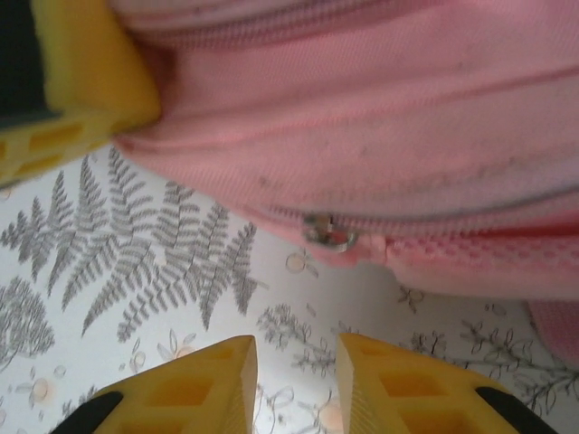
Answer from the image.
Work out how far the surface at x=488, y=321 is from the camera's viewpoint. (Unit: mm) 136
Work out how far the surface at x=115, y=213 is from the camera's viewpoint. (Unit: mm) 185
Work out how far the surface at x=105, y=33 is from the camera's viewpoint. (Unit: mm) 71
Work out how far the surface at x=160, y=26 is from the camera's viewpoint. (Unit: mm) 81
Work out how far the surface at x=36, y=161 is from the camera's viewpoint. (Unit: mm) 72
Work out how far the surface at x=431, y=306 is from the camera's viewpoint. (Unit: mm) 141
